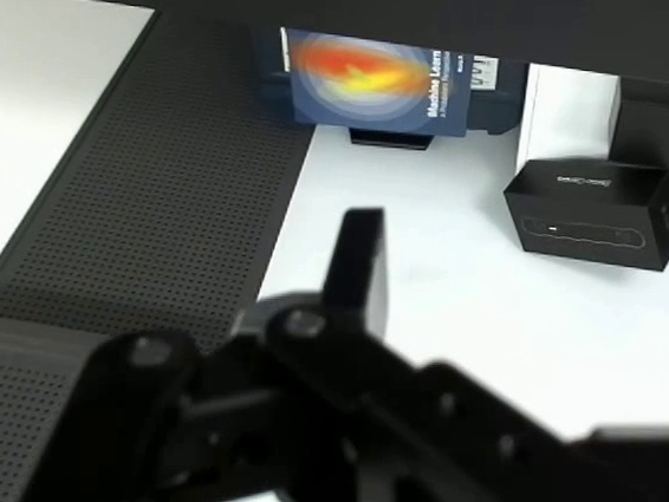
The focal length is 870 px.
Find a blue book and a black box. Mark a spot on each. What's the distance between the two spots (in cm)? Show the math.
Blue book: at (376, 85), depth ≈ 113.8 cm
Black box: at (591, 207), depth ≈ 105.2 cm
Offset in the image plane ≈ 31.0 cm
Depth offset = 113.8 − 105.2 = 8.6 cm
Straight-line distance = √(offset in the image plane² + depth offset²) = √(31.0² + 8.6²) = 32.2 cm
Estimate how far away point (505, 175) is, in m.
1.258
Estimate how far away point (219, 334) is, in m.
1.021
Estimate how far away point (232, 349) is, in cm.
11.9
